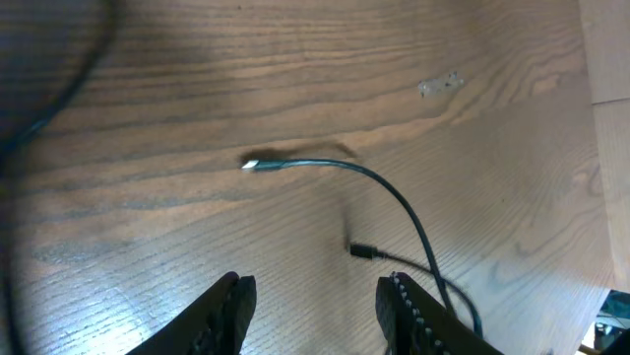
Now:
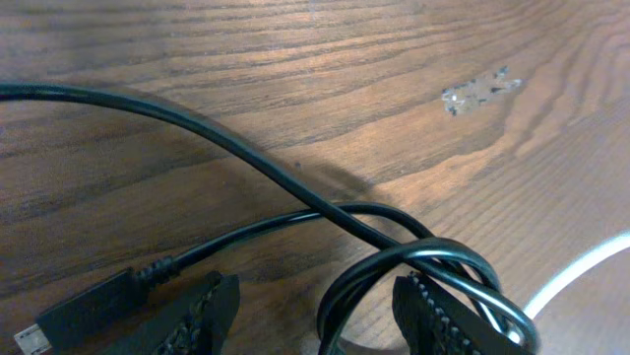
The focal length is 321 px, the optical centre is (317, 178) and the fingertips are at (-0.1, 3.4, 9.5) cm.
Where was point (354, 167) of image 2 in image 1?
[372, 116]
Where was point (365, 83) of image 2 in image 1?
[383, 73]
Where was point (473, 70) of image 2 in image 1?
[438, 71]
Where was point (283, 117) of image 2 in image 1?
[347, 87]
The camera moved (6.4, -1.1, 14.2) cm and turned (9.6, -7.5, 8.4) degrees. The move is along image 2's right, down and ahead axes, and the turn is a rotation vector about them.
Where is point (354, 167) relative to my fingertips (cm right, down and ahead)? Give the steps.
Same point in image 1: (372, 116)
Lens distortion: small
Corrected for the turn = (372, 116) rotated by (-9.6, 7.5, -8.4) degrees = (409, 159)
Shift in x = 409 - 354 = 55 px
Pixels from centre = 409 - 317 = 92 px
Depth = (focal length * move right - pixels from centre * move ahead) / shift = (321 * 6.4 - 92 * 14.2) / 55 = (2054.4 - 1306.4) / 55 = 748 / 55 = 13.6 cm
Right of the camera = (x - centre x) * depth / focal length = (354 - 317) * 13.6 / 321 = 1.6 cm
Down from the camera = (y - centre y) * depth / focal length = (167 - 178) * 13.6 / 321 = -0.5 cm
From the fingertips = (right, down, depth) - fingertips = (1.6, -0.5, 13.6) - (-0.1, 3.4, 9.5) = (1.7, -3.9, 4.1) cm
Between the fingers? no
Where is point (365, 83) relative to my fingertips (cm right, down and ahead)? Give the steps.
Same point in image 1: (383, 73)
Lens distortion: small
Corrected for the turn = (383, 73) rotated by (-9.6, 7.5, -8.4) degrees = (412, 116)
Shift in x = 412 - 365 = 47 px
Pixels from centre = 412 - 317 = 95 px
Depth = (focal length * move right - pixels from centre * move ahead) / shift = (321 * 6.4 - 95 * 14.2) / 47 = (2054.4 - 1349) / 47 = 705.4 / 47 = 15.0 cm
Right of the camera = (x - centre x) * depth / focal length = (365 - 317) * 15.0 / 321 = 2.2 cm
Down from the camera = (y - centre y) * depth / focal length = (83 - 178) * 15.0 / 321 = -4.4 cm
From the fingertips = (right, down, depth) - fingertips = (2.2, -4.4, 15.0) - (-0.1, 3.4, 9.5) = (2.3, -7.8, 5.5) cm
Between the fingers? no
